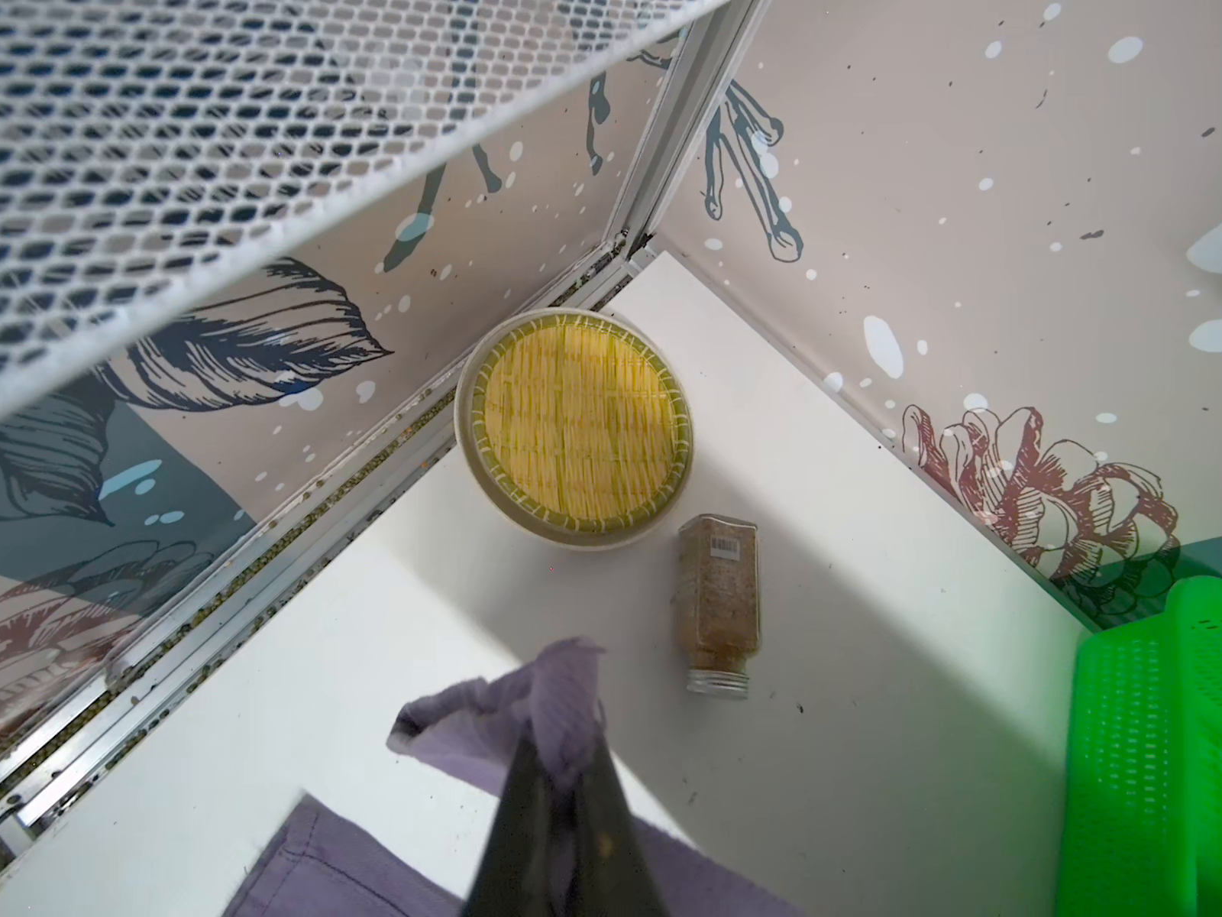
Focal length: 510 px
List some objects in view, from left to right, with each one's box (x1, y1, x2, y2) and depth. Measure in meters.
1. yellow round plate: [455, 309, 693, 548], 0.422 m
2. glass spice jar: [674, 514, 761, 699], 0.356 m

